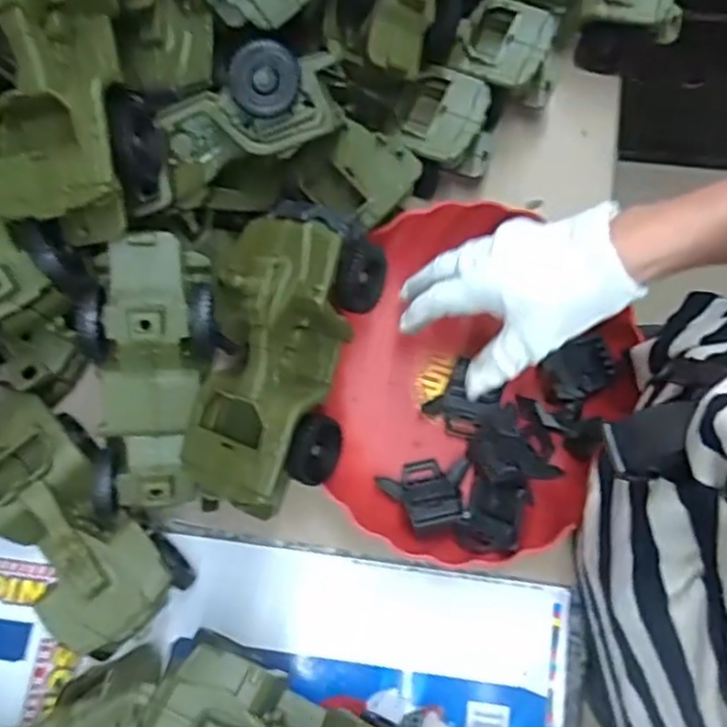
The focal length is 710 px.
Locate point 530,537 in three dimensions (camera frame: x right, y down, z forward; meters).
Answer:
(0.113, 0.118, 0.479)

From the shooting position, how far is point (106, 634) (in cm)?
43.0

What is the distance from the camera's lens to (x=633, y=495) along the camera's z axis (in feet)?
1.231

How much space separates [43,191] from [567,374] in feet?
1.169

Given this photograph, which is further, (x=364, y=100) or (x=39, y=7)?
(x=364, y=100)

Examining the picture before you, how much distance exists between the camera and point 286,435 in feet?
1.342

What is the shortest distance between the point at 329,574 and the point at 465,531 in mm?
102

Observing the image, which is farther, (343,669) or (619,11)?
(619,11)

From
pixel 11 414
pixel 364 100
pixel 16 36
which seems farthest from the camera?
pixel 364 100

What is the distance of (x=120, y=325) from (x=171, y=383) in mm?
50

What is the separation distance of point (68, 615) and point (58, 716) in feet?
0.184

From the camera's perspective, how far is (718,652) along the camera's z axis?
12.56 inches

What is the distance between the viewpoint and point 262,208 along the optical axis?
1.708 ft

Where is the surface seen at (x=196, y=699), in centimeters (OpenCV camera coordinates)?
(-9.1, 18.2, 38.4)

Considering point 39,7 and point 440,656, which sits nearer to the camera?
point 39,7

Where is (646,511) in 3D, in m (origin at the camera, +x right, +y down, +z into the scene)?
(0.147, 0.077, 0.367)

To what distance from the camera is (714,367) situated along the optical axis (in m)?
0.369

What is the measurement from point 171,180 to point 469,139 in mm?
220

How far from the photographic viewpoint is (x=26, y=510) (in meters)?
0.464

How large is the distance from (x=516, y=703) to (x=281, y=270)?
32.8 centimetres

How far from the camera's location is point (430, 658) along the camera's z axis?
1.593 ft

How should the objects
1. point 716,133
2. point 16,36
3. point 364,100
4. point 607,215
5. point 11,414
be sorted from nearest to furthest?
point 16,36 → point 607,215 → point 11,414 → point 364,100 → point 716,133

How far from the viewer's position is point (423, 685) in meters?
0.480
